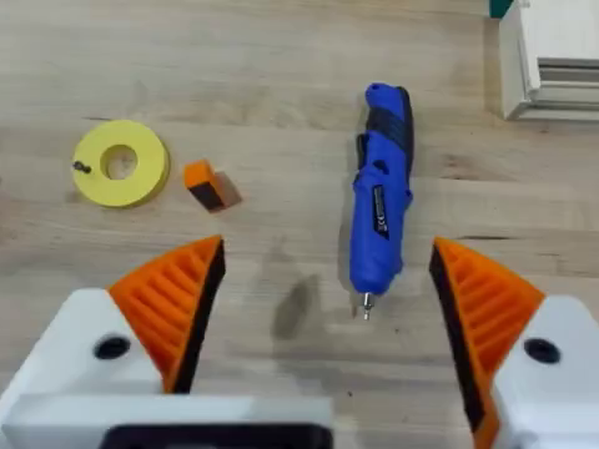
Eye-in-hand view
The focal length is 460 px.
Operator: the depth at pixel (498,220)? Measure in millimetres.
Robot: 440mm
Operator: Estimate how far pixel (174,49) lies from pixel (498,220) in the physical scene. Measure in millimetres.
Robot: 380mm
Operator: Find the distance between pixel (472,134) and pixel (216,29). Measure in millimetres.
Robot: 293mm
